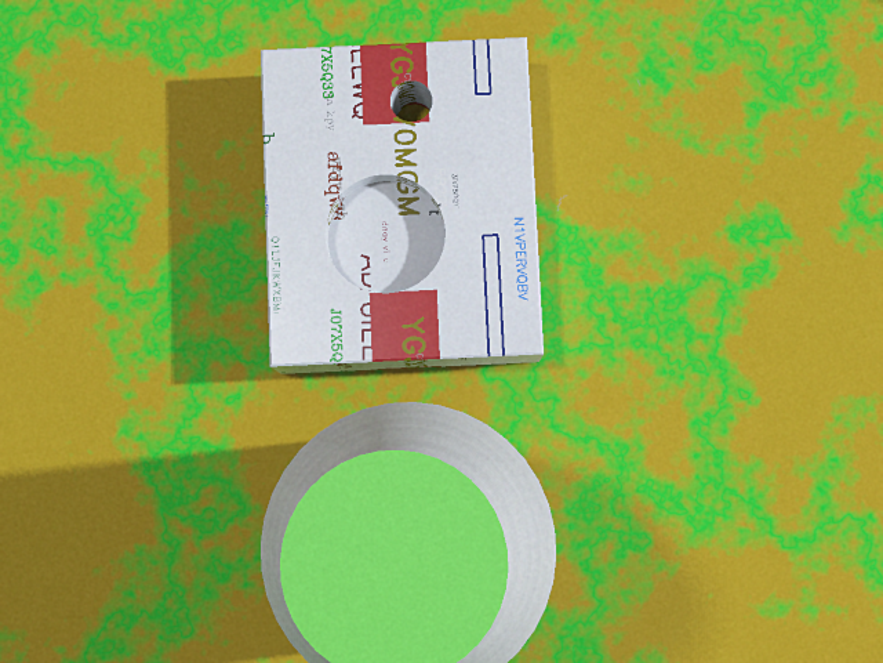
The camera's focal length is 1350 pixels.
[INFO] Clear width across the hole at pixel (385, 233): 2.8cm
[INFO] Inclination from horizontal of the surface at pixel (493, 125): 0°
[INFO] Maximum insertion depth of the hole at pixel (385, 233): 0.7cm
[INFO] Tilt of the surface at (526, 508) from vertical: 21°
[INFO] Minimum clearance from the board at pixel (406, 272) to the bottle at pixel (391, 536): 1.5cm
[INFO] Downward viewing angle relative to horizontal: 83°
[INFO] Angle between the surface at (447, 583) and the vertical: 90°
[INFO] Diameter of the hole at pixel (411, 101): 1.0cm
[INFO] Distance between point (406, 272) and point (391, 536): 14.4cm
